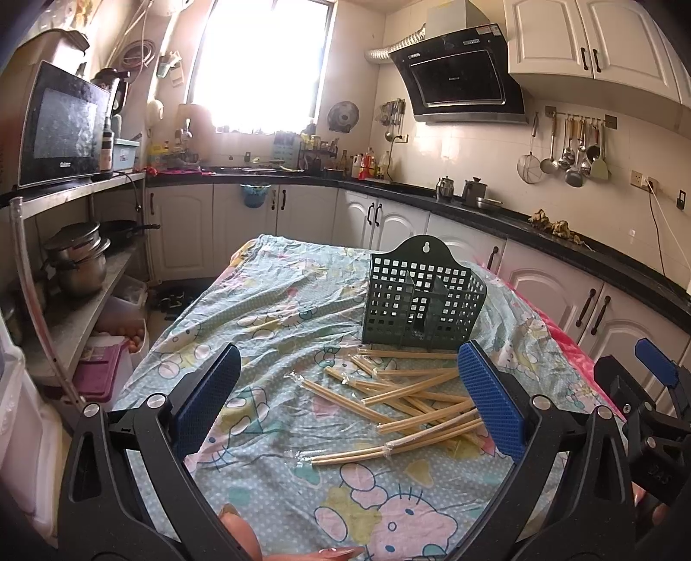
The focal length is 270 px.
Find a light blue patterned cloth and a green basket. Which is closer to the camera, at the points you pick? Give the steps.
Light blue patterned cloth: at (289, 300), depth ≈ 47.9 cm
Green basket: at (426, 300), depth ≈ 37.7 cm
Comparison: 37.7 < 47.9
Answer: green basket
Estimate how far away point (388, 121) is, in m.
1.994
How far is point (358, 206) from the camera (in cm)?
157.5
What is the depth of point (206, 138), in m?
1.597
